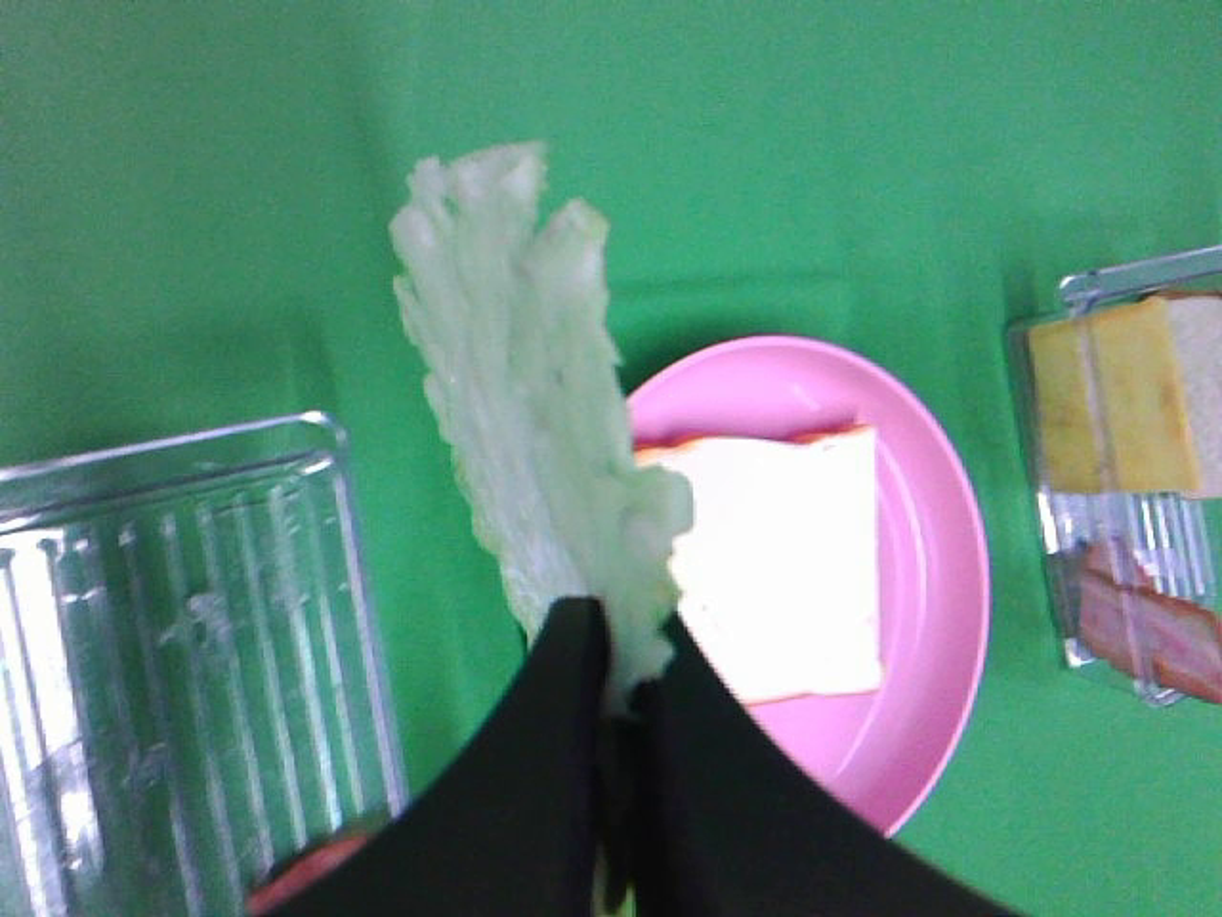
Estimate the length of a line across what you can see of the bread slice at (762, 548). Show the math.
Actual size ~ 10.0 cm
Edge pixels: (755, 441), (772, 700)
Size in the image = sqrt((772 - 755)**2 + (700 - 441)**2) = 260 px
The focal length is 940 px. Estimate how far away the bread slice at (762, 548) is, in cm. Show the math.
Distance = focal length * actual size / size in the image = 940 * 10.0 / 260 = 36.2 cm
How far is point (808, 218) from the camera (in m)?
0.418
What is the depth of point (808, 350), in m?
0.379
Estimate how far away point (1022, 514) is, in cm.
46.5
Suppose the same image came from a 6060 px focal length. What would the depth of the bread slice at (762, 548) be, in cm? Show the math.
Distance = focal length * actual size / size in the image = 6060 * 10.0 / 260 = 233.1 cm
